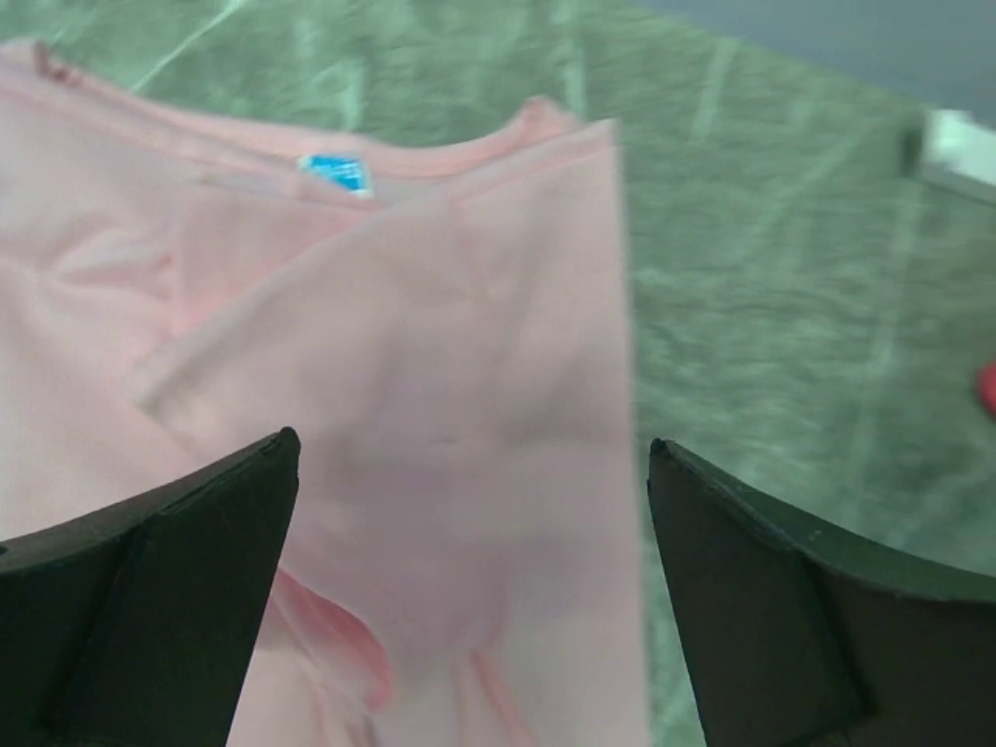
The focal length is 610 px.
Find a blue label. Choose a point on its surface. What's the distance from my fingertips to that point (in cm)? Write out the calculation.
Where the fingertips would meet: at (471, 450), depth ≈ 14.9 cm
Blue label: at (344, 170), depth ≈ 23.2 cm
Forward = object depth − fingertip depth = 23.2 − 14.9 = 8.3 cm
Right of the fingertips ≈ -5.2 cm
Down from the fingertips ≈ -9.7 cm
Total distance = √(forward² + right² + down²) = √(8.3² + (-5.2)² + (-9.7)²) = 13.8 cm
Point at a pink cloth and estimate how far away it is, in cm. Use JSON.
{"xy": [203, 296], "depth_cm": 21.3}
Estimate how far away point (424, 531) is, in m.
0.238
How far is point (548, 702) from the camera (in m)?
0.254
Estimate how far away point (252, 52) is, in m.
0.222
